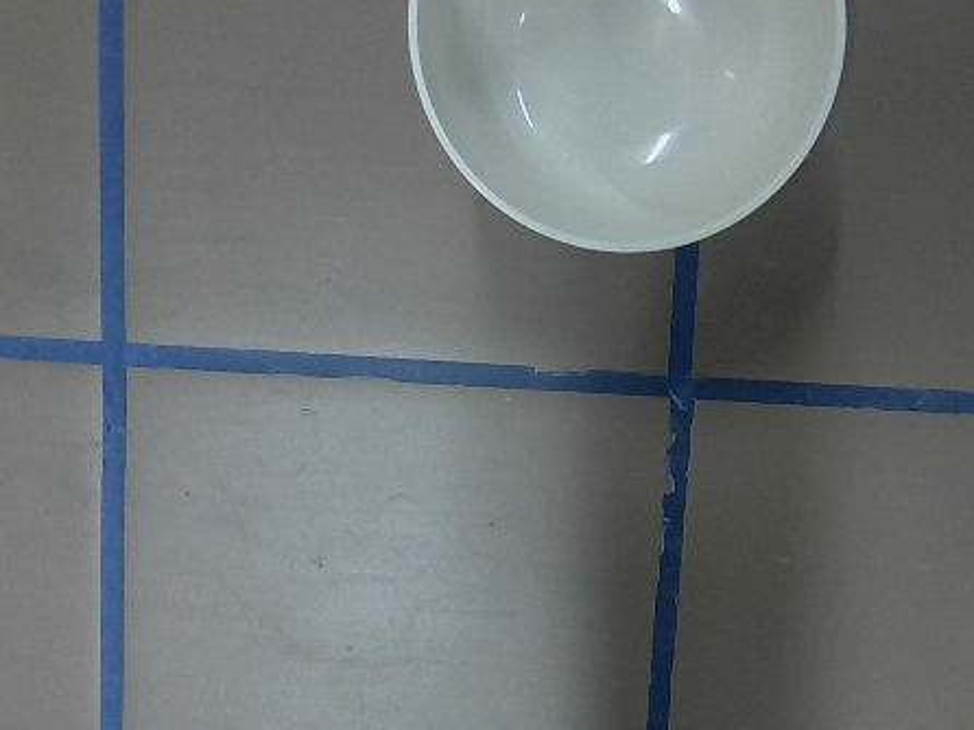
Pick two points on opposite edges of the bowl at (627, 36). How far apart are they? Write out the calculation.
Physical size ≈ 14.8 cm
Edge pixels: (411, 62), (841, 62)
Size in the image = 841 − 411 = 430 px
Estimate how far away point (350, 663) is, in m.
0.448
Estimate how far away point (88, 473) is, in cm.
43.3
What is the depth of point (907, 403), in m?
0.439
